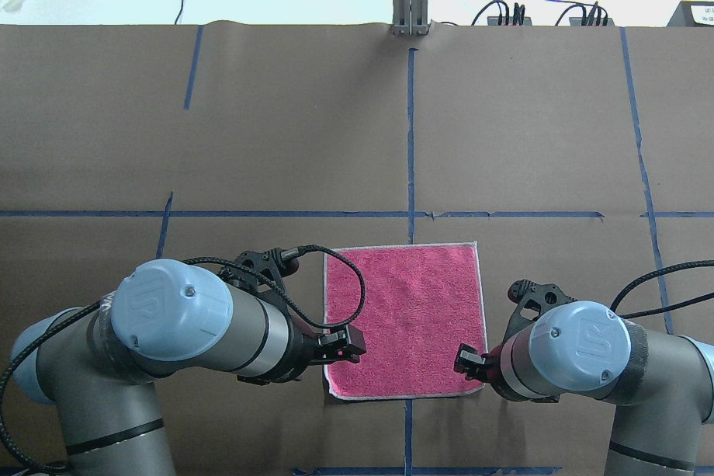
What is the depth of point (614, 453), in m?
0.508
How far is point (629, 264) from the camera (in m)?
0.868
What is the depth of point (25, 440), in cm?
76.5
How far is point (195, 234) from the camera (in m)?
0.883
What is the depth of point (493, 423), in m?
0.783
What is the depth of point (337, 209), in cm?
89.9
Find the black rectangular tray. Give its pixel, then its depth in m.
(688, 14), 1.104 m
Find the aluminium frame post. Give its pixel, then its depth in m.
(410, 18), 0.991 m
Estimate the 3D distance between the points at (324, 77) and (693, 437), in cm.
83.7
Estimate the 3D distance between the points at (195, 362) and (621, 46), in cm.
95.5
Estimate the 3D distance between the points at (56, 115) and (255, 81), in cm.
35.3
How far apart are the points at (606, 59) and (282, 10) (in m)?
0.701
